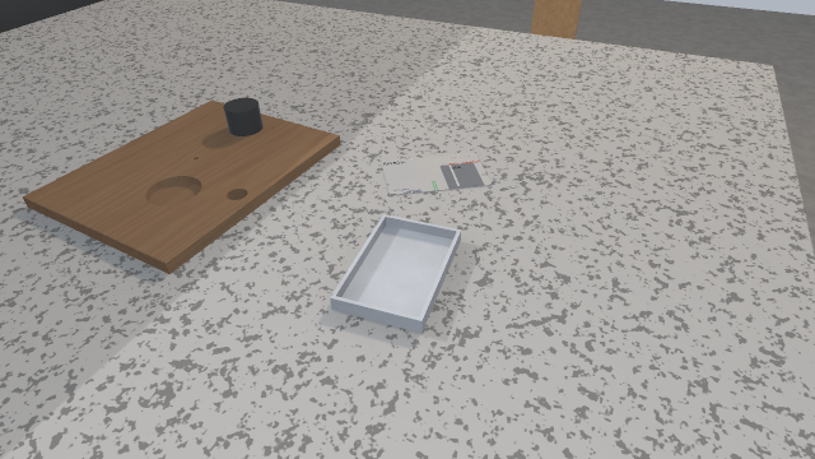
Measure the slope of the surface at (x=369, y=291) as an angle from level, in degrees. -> 0
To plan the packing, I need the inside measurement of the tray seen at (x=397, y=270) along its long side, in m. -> 0.085
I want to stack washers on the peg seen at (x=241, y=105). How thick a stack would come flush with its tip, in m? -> 0.024
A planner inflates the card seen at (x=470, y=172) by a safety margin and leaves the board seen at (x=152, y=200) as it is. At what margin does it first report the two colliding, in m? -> 0.051
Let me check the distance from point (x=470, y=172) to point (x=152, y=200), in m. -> 0.260
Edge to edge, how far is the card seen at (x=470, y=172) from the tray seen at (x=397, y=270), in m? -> 0.040
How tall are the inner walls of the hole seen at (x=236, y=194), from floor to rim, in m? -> 0.006
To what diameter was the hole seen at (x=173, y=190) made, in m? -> 0.042
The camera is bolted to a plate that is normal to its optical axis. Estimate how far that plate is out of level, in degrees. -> 52
